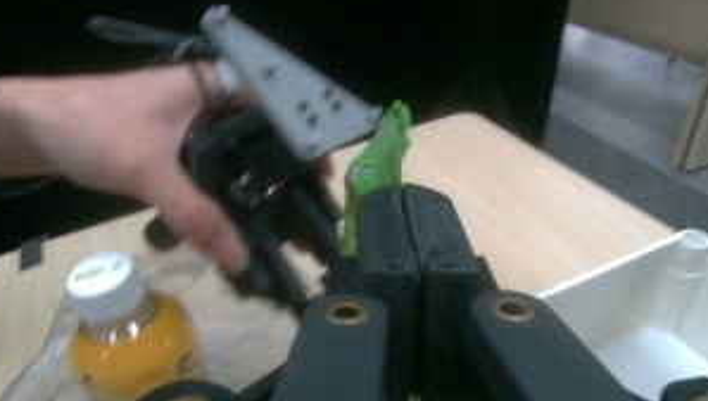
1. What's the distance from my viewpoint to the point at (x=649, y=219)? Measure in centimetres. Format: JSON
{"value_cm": 49.0}
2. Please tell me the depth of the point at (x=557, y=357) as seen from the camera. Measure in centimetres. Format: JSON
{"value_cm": 6.1}
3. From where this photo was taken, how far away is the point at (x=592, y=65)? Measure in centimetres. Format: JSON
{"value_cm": 234.9}
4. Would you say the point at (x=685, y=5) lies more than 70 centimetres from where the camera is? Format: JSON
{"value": true}
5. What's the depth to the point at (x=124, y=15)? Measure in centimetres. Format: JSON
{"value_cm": 114.5}
